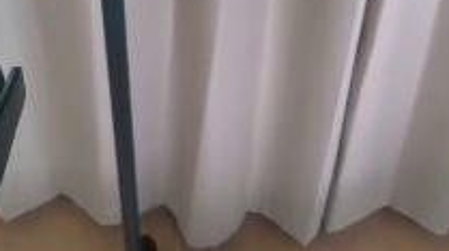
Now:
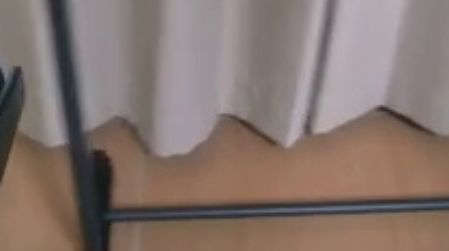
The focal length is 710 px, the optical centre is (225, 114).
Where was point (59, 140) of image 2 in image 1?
[113, 220]
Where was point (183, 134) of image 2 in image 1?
[214, 223]
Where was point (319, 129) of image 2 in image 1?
[332, 228]
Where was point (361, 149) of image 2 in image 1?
[369, 244]
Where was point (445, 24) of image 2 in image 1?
[443, 148]
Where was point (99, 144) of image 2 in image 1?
[147, 230]
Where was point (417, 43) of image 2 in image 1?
[420, 159]
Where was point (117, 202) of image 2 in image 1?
out of view
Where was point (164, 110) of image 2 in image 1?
[203, 209]
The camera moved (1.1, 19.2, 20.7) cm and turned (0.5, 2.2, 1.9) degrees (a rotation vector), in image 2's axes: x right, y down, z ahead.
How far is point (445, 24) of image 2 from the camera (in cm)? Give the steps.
In image 1: (443, 148)
Lens distortion: small
With the camera's turn undone = (443, 148) rotated by (-0.5, -2.2, -1.9) degrees = (415, 147)
Shift in y = 147 − 24 = 123 px
Pixels from centre = 147 − 114 = 33 px
Depth = (focal length × move down − pixels from centre × move ahead) ÷ shift = (710 × 19.2 − 33 × 20.7) ÷ 123 = (13632 − 683.1) ÷ 123 = 12948.9 ÷ 123 = 105.3 cm
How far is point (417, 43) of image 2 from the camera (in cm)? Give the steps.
In image 1: (420, 159)
Lens distortion: small
With the camera's turn undone = (420, 159) rotated by (-0.5, -2.2, -1.9) degrees = (393, 159)
Shift in y = 159 − 43 = 116 px
Pixels from centre = 159 − 114 = 45 px
Depth = (focal length × move down − pixels from centre × move ahead) ÷ shift = (710 × 19.2 − 45 × 20.7) ÷ 116 = (13632 − 931.5) ÷ 116 = 12700.5 ÷ 116 = 109.5 cm
